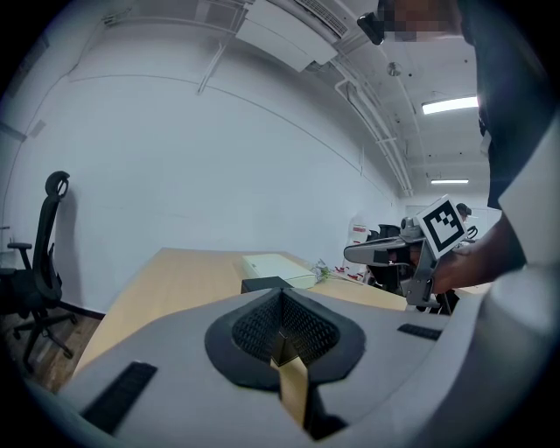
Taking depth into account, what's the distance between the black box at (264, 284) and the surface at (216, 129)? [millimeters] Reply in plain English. My estimate is 1176mm.
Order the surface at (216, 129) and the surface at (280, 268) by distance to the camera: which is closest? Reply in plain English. The surface at (280, 268) sits closer.
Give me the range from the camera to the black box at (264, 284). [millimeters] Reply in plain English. I'd say 345mm.
